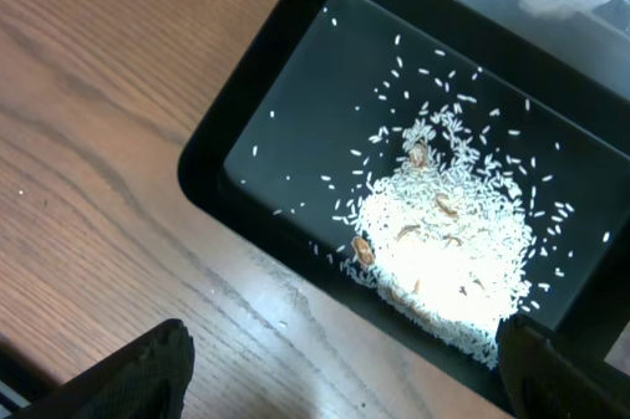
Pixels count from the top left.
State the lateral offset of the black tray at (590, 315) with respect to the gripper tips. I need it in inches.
6.2 in to the right

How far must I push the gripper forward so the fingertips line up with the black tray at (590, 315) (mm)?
123 mm

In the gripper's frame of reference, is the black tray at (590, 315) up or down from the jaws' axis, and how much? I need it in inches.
4.2 in down

